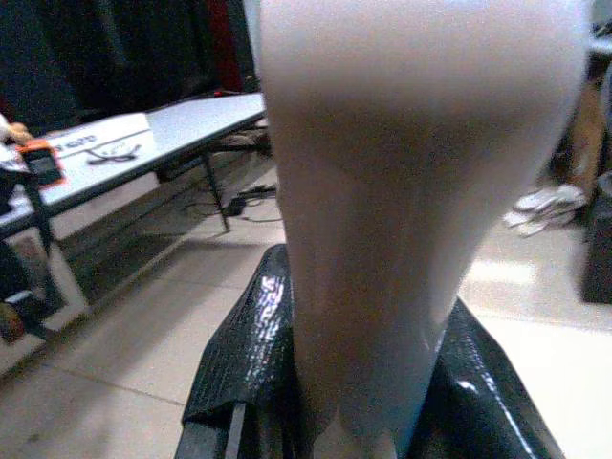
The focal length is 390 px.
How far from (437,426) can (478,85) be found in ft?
0.156

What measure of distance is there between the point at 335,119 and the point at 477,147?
1.8 centimetres

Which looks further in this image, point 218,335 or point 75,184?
point 75,184

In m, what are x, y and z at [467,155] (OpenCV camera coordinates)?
(0.020, -0.009, 0.049)

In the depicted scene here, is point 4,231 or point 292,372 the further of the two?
point 4,231

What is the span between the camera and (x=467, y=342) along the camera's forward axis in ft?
0.198

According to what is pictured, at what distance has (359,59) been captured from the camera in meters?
0.047

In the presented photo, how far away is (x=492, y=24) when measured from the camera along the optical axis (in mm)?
47

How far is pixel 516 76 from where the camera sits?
0.155 feet

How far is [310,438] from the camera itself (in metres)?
0.063

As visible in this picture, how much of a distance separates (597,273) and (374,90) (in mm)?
1242

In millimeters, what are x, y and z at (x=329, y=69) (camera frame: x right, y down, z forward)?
(2, -20, 48)

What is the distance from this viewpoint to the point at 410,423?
0.060m

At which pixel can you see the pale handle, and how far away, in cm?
[401, 191], 5.0 cm

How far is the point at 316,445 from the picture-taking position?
2.46 inches

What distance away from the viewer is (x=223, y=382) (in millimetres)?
56

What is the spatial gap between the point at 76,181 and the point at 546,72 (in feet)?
2.949
